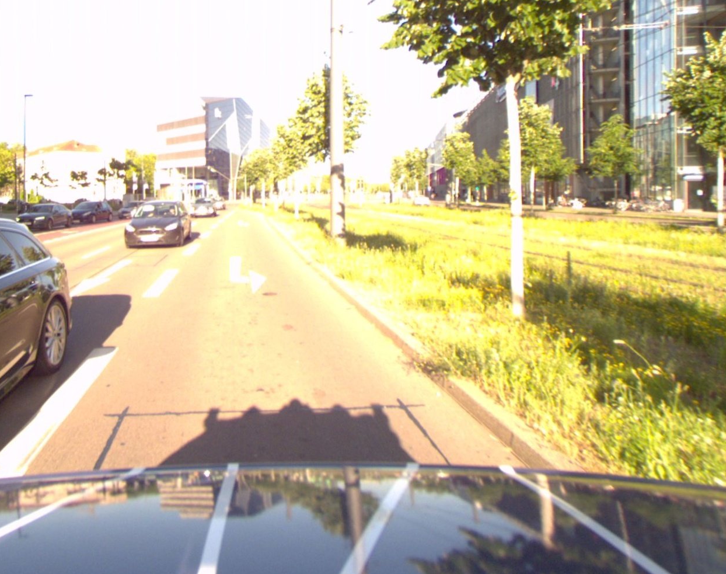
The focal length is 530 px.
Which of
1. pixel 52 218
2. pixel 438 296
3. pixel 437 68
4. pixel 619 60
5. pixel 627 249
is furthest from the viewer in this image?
pixel 619 60

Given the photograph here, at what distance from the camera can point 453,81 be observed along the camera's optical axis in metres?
5.89

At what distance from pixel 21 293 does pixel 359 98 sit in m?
14.4

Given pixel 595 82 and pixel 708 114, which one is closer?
pixel 708 114

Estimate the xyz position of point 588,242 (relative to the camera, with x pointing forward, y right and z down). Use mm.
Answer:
(20510, 7277, -1708)

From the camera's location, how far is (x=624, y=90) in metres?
59.7

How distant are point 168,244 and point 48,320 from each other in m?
11.3

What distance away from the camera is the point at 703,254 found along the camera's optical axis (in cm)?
1661

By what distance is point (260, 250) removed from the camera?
15169 millimetres

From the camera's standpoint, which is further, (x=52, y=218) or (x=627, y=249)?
(x=52, y=218)

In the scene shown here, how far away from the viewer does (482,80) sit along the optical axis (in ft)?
19.2

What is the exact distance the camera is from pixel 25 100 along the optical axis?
1167 inches

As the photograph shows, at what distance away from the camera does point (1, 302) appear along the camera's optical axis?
138 inches

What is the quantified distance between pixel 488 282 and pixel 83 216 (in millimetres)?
28965

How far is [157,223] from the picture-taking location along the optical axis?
15.1 m

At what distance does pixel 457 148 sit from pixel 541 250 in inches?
948

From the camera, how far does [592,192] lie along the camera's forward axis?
62.4m

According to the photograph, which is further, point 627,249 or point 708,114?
point 708,114

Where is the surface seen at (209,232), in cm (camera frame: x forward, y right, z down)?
(2243, -681, -229)

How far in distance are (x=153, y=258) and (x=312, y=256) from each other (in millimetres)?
4558

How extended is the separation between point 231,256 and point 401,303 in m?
7.48

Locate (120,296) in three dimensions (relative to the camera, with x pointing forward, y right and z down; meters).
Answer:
(8.54, -4.16, 0.22)

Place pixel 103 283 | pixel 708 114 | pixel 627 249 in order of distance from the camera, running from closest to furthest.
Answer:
pixel 103 283, pixel 627 249, pixel 708 114
